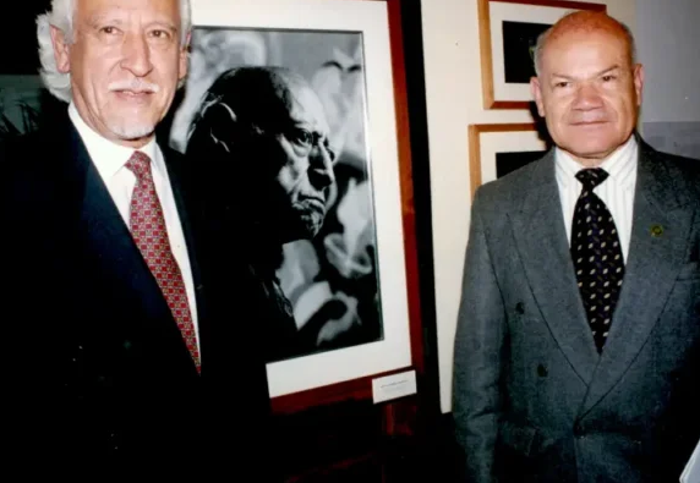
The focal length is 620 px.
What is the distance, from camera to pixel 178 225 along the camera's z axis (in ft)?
4.01

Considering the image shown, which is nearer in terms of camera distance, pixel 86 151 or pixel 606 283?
pixel 86 151

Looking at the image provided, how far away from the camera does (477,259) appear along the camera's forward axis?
4.97 ft

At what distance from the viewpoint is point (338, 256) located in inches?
60.6

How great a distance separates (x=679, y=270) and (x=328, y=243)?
2.56 ft

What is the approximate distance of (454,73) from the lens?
1699mm

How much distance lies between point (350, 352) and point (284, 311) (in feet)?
0.69

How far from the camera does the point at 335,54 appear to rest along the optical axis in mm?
1498

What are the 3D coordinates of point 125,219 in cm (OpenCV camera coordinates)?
(-41, -4, 112)

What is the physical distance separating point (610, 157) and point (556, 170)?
0.12 m

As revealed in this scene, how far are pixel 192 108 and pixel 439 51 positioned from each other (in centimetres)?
71

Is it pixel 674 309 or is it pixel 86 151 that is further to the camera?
pixel 674 309

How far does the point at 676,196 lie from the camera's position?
1.45 meters

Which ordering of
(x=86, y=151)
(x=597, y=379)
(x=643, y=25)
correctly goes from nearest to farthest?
1. (x=86, y=151)
2. (x=597, y=379)
3. (x=643, y=25)

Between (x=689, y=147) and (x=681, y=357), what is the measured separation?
1357 mm

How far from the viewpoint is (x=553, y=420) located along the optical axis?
1420 millimetres

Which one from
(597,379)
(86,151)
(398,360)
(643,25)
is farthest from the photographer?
(643,25)

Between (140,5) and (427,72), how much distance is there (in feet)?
2.68

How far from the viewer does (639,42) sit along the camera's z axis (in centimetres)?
225

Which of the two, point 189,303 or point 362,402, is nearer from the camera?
point 189,303

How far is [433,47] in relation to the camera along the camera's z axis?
5.44 ft

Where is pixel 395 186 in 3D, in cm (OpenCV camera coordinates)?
(12, -14, 161)

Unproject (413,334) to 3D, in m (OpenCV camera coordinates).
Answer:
(0.16, 0.24, 1.65)
